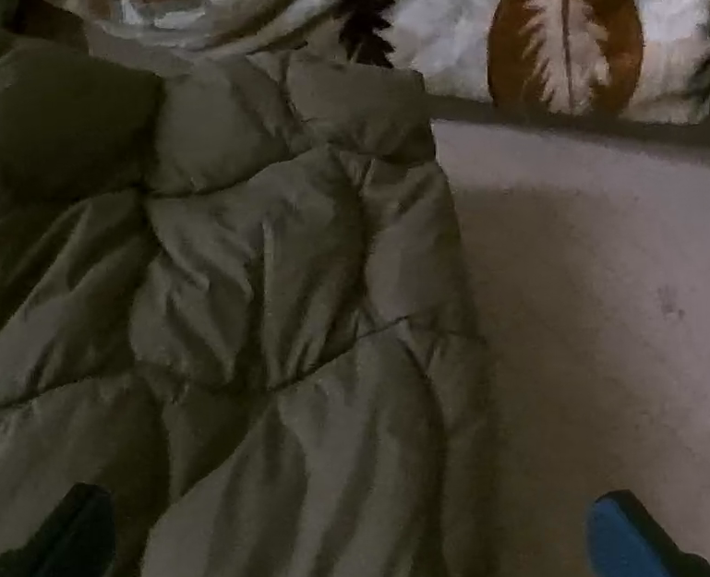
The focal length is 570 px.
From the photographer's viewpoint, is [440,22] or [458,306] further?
[440,22]

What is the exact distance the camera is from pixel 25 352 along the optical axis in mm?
170

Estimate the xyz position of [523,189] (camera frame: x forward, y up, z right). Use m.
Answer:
(0.365, 0.066, 0.112)

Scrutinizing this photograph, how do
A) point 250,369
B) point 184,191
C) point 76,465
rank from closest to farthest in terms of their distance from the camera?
point 76,465 → point 250,369 → point 184,191

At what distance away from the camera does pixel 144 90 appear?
0.827 ft

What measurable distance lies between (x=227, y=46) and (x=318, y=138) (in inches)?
7.16

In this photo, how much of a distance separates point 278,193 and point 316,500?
0.409 ft

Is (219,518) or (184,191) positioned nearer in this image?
(219,518)

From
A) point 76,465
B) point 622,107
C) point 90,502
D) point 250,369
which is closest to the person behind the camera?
point 90,502

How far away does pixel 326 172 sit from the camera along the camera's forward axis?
0.241m

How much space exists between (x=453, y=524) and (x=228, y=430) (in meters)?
0.079

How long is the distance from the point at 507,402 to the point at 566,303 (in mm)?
74

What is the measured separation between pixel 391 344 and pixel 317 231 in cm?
5.4

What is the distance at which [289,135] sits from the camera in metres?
0.249

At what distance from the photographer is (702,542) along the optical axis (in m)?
0.219

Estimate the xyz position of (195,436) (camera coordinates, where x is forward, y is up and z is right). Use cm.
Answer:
(17.4, -4.7, -5.1)

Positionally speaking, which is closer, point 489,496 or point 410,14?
point 489,496

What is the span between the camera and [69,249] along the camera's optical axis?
0.197 m

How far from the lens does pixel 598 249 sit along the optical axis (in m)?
0.332

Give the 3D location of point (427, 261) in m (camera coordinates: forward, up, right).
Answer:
(0.221, 0.010, 0.028)

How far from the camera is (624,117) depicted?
0.362m

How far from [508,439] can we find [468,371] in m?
0.084

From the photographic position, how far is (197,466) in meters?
0.169
